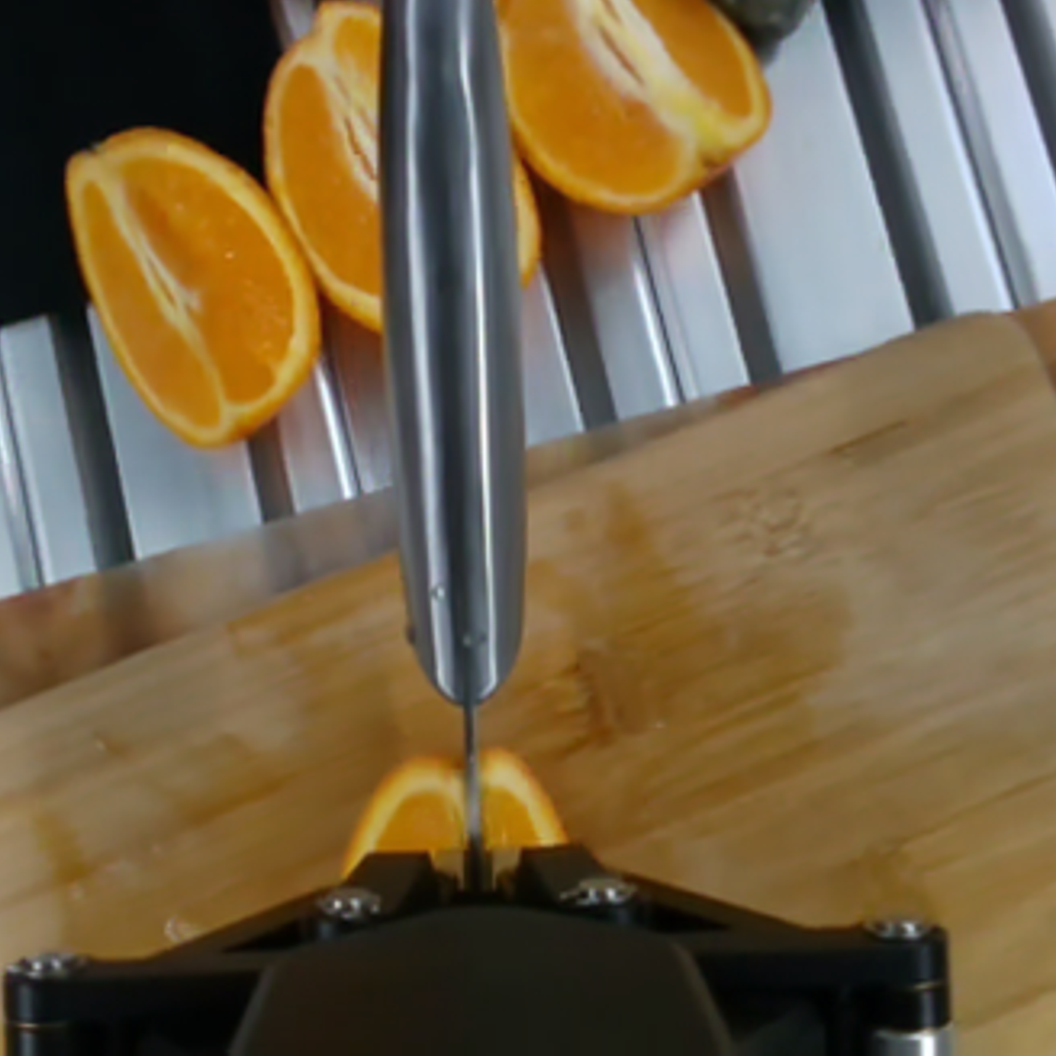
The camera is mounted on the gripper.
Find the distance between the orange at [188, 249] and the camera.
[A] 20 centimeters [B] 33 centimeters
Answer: [B]
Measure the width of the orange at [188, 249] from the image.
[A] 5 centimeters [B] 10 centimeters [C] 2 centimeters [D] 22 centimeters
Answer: [A]
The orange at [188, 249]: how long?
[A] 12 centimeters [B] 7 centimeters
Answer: [B]
